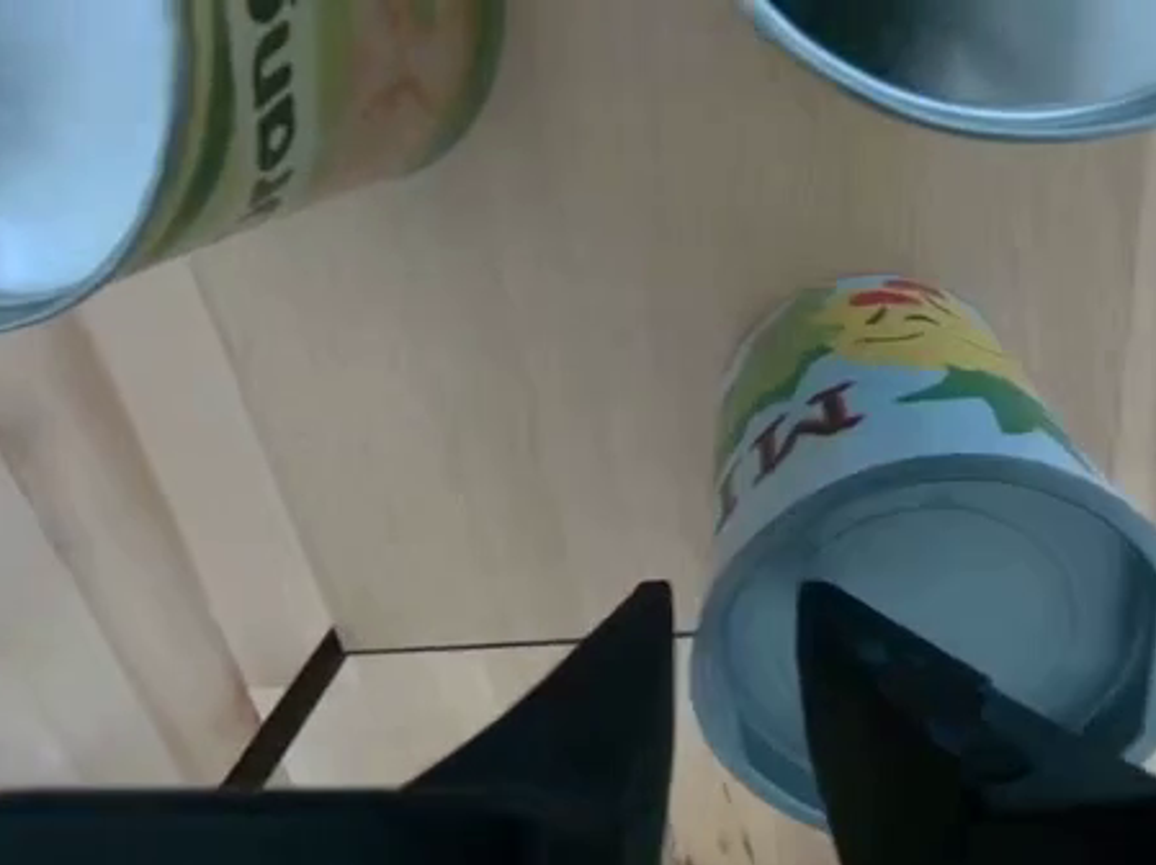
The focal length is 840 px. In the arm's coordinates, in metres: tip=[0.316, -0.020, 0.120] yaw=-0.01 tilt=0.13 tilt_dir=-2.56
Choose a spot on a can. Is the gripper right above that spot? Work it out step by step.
Can: at (910, 487)
Spot straight below the gripper: (746, 609)
Offset right in the picture ~ 0.021 m
Offset up in the picture ~ 0.014 m
Picture right, in the arm's axes = (cos(yaw), sin(yaw)) = (cos(-0.01), sin(-0.01)) = (1.000, -0.010)
Picture up, in the arm's axes = (-sin(yaw), cos(yaw)) = (0.010, 1.000)
Move = offset right * picture right + offset up * picture up = 0.021 * (1.000, -0.010) + 0.014 * (0.010, 1.000) = (0.021, 0.014) m
New position = tip + move = (0.316, -0.020) + (0.021, 0.014) = (0.337, -0.006) m
Distance to move = sqrt(0.021**2 + 0.014**2) = 0.025 m
Lined up (within 0.02 m)? 0.025 >= 0.02, so no
